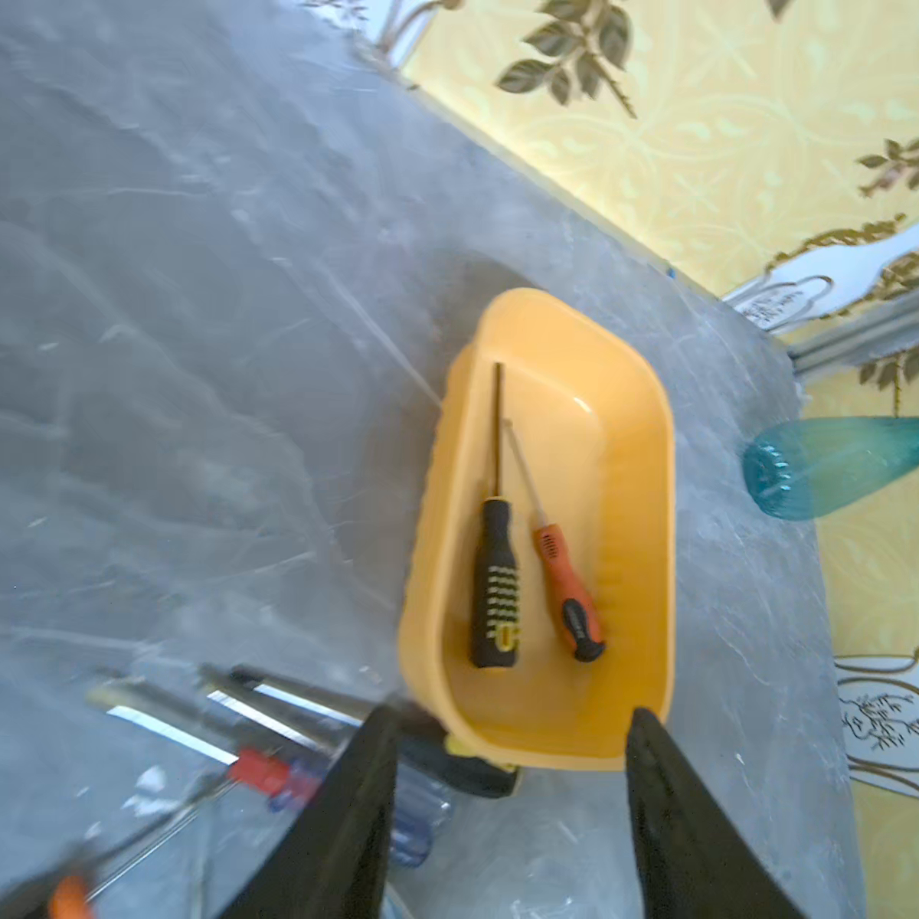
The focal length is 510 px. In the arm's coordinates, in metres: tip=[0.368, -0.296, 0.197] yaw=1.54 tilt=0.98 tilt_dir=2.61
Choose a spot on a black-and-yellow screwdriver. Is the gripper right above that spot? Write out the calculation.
Black-and-yellow screwdriver: at (497, 579)
Spot straight below the gripper: (268, 679)
Error right in the picture ≈ 0.111 m
Error up in the picture ≈ 0.047 m
Picture right, in the arm's axes = (cos(yaw), sin(yaw)) = (cos(1.54), sin(1.54)) = (0.031, 1.000)
Picture up, in the arm's axes = (-sin(yaw), cos(yaw)) = (-1.000, 0.031)
Move = error right × picture right + error up × picture up = 0.111 × (0.031, 1.000) + 0.047 × (-1.000, 0.031) = (-0.044, 0.112) m
New position = tip + move = (0.368, -0.296) + (-0.044, 0.112) = (0.324, -0.184) m
Length of the move = √((-0.044)² + 0.112²) = 0.120 m
Lined up (within 0.02 m)? 0.120 ≥ 0.02, so no
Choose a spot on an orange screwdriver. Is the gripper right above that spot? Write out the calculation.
Orange screwdriver: at (564, 585)
Spot straight below the gripper: (268, 679)
Error right in the picture ≈ 0.169 m
Error up in the picture ≈ 0.048 m
Picture right, in the arm's axes = (cos(yaw), sin(yaw)) = (cos(1.54), sin(1.54)) = (0.031, 1.000)
Picture up, in the arm's axes = (-sin(yaw), cos(yaw)) = (-1.000, 0.031)
Move = error right × picture right + error up × picture up = 0.169 × (0.031, 1.000) + 0.048 × (-1.000, 0.031) = (-0.043, 0.170) m
New position = tip + move = (0.368, -0.296) + (-0.043, 0.170) = (0.325, -0.126) m
Length of the move = √((-0.043)² + 0.170²) = 0.175 m
Lined up (within 0.02 m)? 0.175 ≥ 0.02, so no
